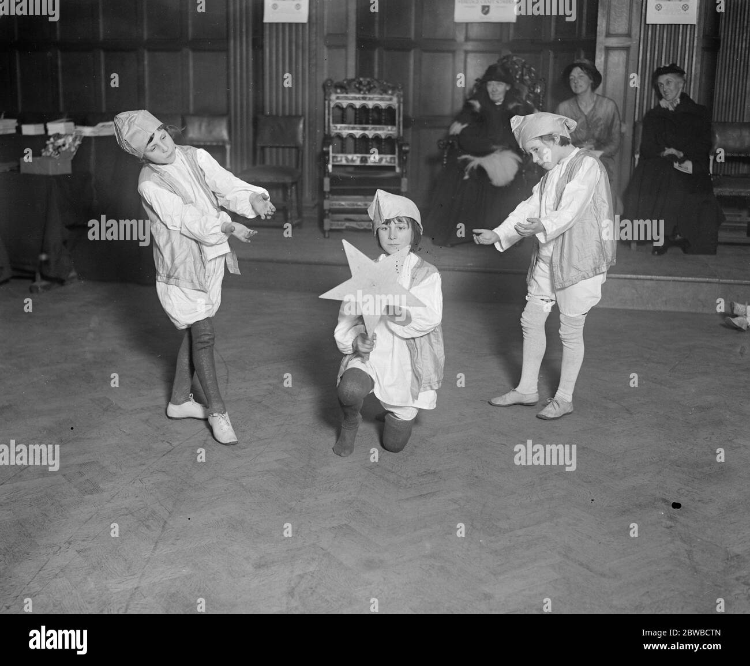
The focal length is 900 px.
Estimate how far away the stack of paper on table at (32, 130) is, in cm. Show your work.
Opposite edges: (20, 130), (45, 129)
Actual span ≈ 18.4 cm
Span in pixels = sqrt((45 - 20)^2 + (130 - 129)^2) = 25 px
Depth = focal length * actual span / span in pixels = 900 * 18.4 / 25 = 662.4 cm
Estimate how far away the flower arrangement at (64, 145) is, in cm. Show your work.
Opposite edges: (41, 154), (83, 136)
Actual span ≈ 31.7 cm
Span in pixels = sqrt((83 - 41)^2 + (154 - 136)^2) = 46 px
Depth = focal length * actual span / span in pixels = 900 * 31.7 / 46 = 620.2 cm
